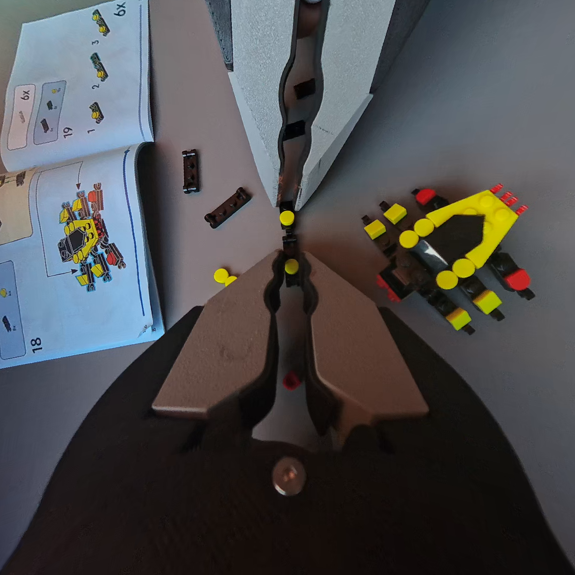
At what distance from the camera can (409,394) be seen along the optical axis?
0.223ft

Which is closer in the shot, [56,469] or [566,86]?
[56,469]

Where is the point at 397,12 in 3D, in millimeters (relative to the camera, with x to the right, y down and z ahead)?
(42, -106, 103)

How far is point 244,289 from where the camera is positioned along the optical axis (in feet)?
0.34

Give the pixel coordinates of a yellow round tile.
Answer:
(291, 266)

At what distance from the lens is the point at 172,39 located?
197 mm

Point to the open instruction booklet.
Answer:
(67, 199)

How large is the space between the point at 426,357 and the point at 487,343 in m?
0.08

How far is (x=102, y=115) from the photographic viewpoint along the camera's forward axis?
18.5cm

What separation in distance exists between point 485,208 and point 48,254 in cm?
22.2

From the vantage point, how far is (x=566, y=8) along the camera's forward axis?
16.4 centimetres

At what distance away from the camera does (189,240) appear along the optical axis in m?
0.17

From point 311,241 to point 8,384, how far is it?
0.615 ft

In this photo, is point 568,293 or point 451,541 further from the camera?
point 568,293

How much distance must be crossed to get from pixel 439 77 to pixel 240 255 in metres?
0.16

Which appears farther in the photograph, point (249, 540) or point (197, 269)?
point (197, 269)

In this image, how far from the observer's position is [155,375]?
0.07 meters

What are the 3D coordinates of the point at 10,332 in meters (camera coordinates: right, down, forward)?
(-0.157, 0.024, 0.162)

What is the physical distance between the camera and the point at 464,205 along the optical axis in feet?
0.39
